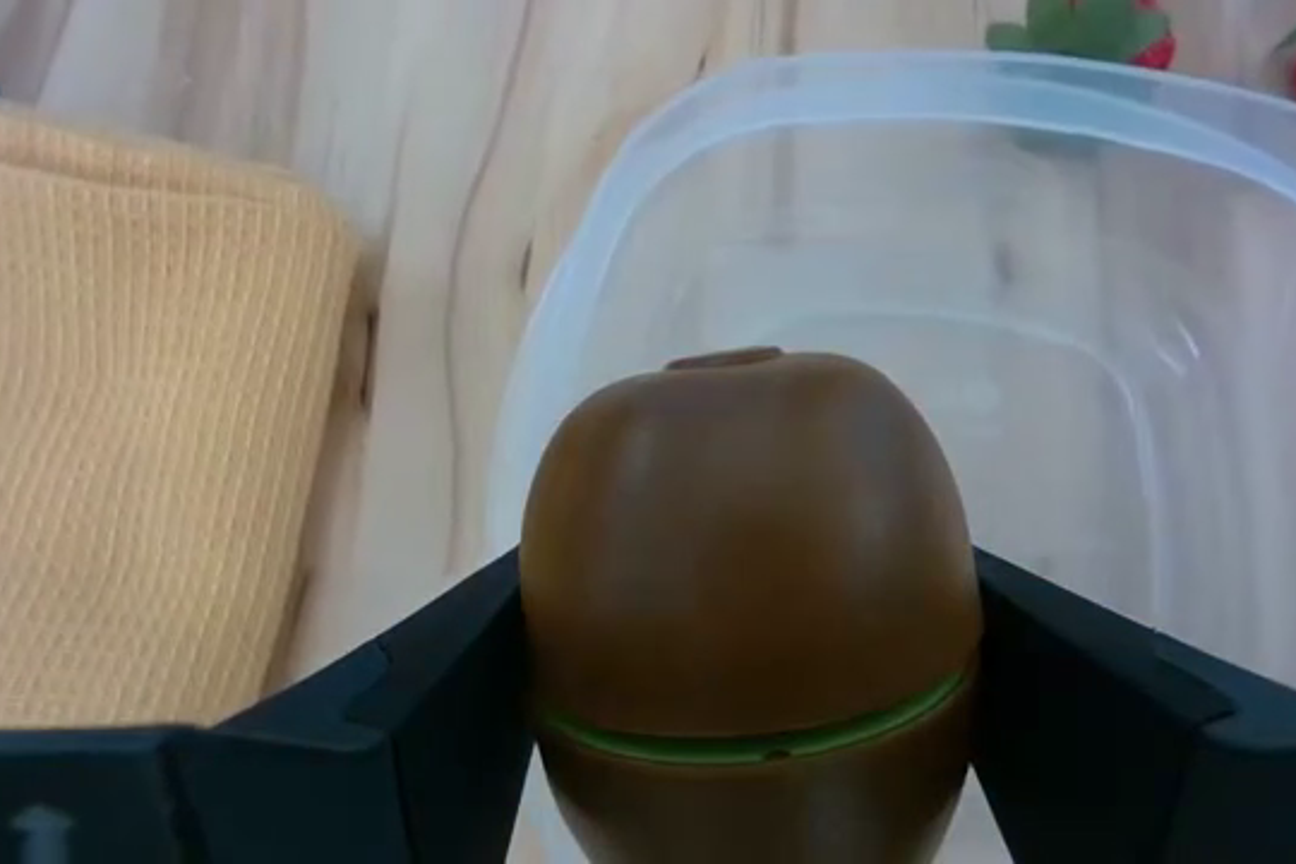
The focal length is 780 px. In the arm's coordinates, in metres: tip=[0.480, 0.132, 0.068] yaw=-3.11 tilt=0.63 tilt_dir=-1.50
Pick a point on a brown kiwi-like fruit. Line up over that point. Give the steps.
Brown kiwi-like fruit: pixel (745, 577)
Going straight down, the gripper lands at: (734, 575)
Error right in the picture ~ -0.001 m
Error up in the picture ~ -0.005 m
Picture right, in the arm's axes = (cos(yaw), sin(yaw)) = (cos(-3.11), sin(-3.11)) = (-1.000, -0.032)
Picture up, in the arm's axes = (-sin(yaw), cos(yaw)) = (0.032, -1.000)
Move = error right * picture right + error up * picture up = -0.001 * (-1.000, -0.032) + (-0.005) * (0.032, -1.000) = (0.001, 0.005) m
Target = tip + move = (0.480, 0.132) + (0.001, 0.005) = (0.481, 0.137) m
Length of the move = sqrt(0.001**2 + 0.005**2) = 0.005 m
Lined up already (within 0.02 m)? 0.005 < 0.02, so yes
